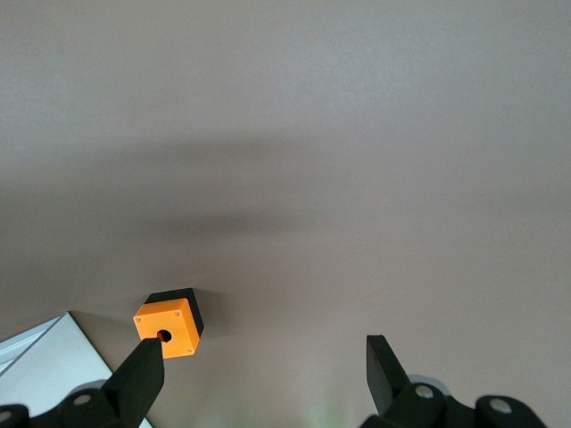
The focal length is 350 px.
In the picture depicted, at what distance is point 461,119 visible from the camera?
45.8 centimetres

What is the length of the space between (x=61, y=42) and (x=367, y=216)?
0.47 metres

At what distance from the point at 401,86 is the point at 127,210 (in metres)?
0.42

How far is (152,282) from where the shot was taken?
1.766ft

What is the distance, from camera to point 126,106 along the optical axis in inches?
18.09

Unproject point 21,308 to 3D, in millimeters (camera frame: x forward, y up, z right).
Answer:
(555, -152, -432)

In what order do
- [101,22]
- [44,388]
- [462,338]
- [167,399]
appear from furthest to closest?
[167,399] → [462,338] → [44,388] → [101,22]

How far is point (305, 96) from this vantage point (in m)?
0.45

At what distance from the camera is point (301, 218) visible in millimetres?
504

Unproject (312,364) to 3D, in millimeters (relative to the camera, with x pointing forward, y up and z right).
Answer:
(583, -253, 42)

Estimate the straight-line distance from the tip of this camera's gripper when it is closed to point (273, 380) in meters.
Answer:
0.49

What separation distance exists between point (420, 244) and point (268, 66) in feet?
1.09

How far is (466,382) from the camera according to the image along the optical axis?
59.2 centimetres

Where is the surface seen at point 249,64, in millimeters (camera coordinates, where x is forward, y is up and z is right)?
(442, 194, -49)

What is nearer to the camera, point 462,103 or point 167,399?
point 462,103

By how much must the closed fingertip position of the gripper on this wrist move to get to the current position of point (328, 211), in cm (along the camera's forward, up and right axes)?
(33.6, 6.5, 7.0)

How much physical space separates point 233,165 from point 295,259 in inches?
6.58

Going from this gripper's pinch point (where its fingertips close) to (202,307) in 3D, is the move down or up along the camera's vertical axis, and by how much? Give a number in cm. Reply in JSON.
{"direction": "down", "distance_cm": 8.7}

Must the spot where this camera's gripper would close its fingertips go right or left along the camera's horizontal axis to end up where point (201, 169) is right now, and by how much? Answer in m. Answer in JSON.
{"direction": "left", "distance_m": 0.110}

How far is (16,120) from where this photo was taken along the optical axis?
18.37 inches

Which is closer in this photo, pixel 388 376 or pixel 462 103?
pixel 388 376

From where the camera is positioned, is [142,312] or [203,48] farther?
[142,312]

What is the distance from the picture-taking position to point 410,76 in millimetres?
443

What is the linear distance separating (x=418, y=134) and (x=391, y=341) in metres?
0.34

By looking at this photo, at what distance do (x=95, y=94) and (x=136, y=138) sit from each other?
75mm

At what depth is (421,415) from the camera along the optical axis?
0.09 m

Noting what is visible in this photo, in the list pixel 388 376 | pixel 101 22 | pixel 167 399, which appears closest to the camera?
pixel 388 376
